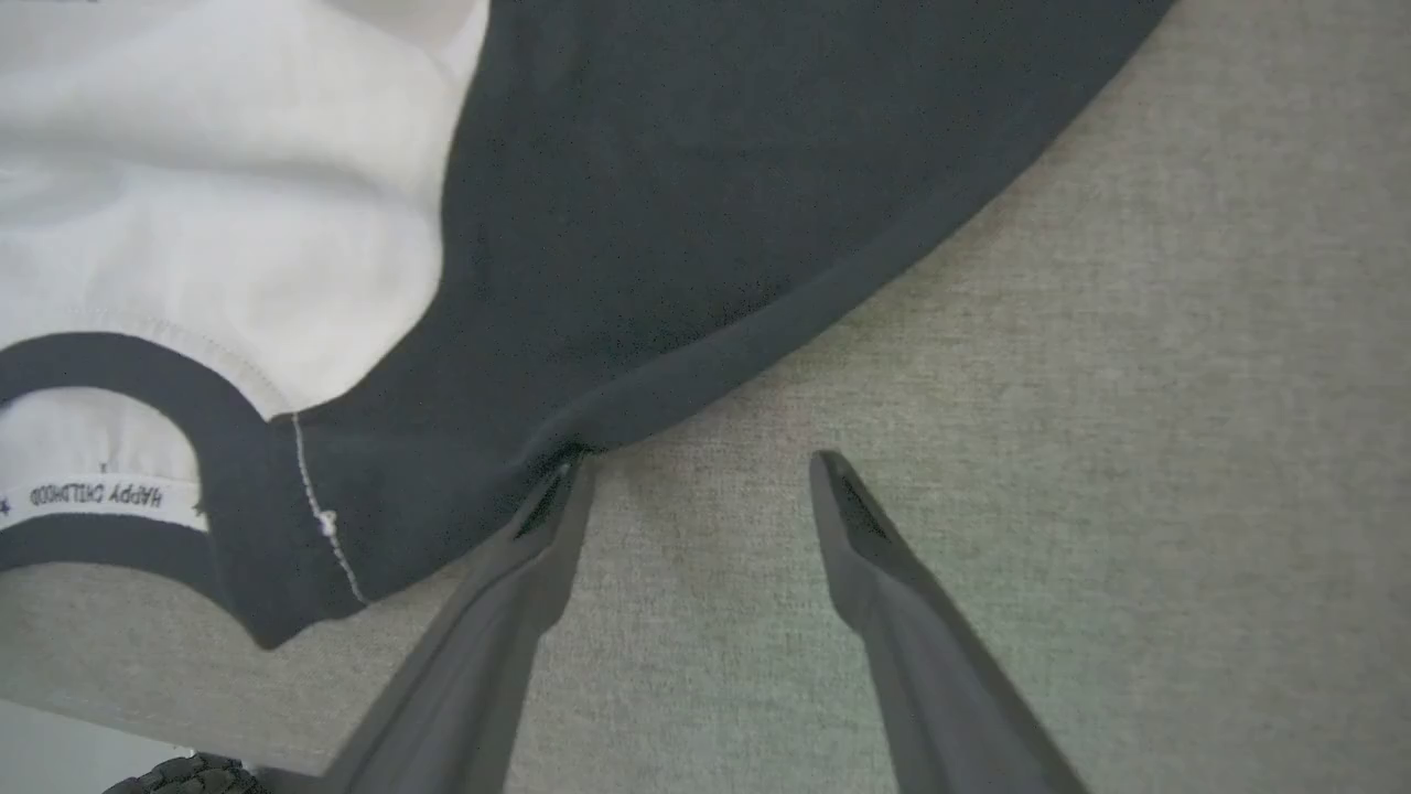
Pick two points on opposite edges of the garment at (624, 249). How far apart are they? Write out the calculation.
True size ≈ 8.7 cm
Endpoints: (482, 47), (725, 392)
Size in the image = √((725 - 482)² + (392 - 47)²) = 422 px
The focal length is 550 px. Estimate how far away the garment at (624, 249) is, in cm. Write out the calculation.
Depth = focal length × true size / size in the image = 550 × 8.7 / 422 = 11.3 cm
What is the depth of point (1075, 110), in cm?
10.6
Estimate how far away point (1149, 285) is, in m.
0.10
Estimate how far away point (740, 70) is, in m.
0.11
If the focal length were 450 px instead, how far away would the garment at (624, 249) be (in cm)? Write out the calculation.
Depth = focal length × true size / size in the image = 450 × 8.7 / 422 = 9.3 cm
